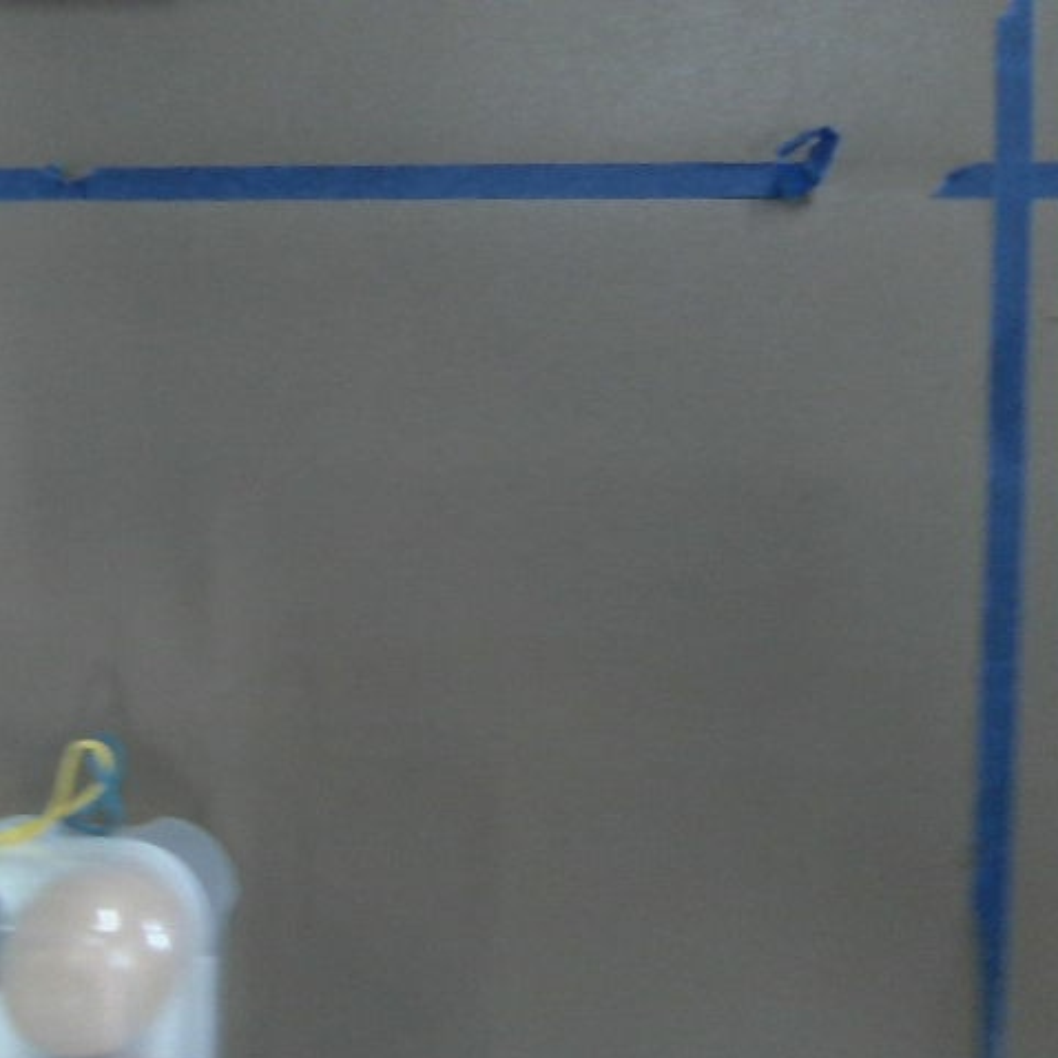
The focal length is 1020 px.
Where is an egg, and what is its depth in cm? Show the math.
Position in the image: (100, 946)
Opposite edges: (16, 925), (169, 994)
Size in pixels = √((169 − 16)² + (994 − 925)²) = 168 px
Actual size ≈ 3.9 cm
Depth = focal length × actual size / size in pixels = 1020 × 3.9 / 168 = 23.7 cm
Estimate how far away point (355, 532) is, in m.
0.288
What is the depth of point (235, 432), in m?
0.291
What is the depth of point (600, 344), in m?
0.284
